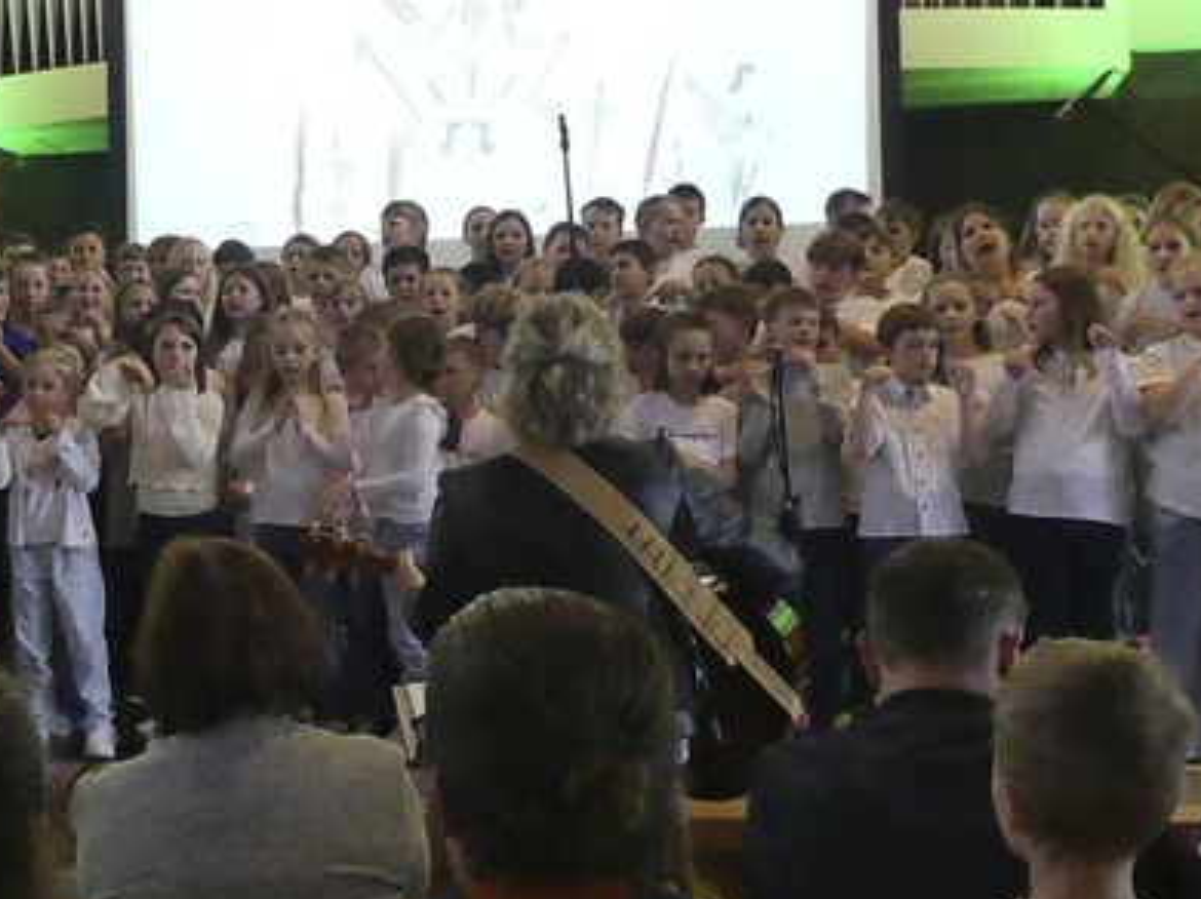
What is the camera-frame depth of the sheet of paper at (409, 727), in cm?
425.8
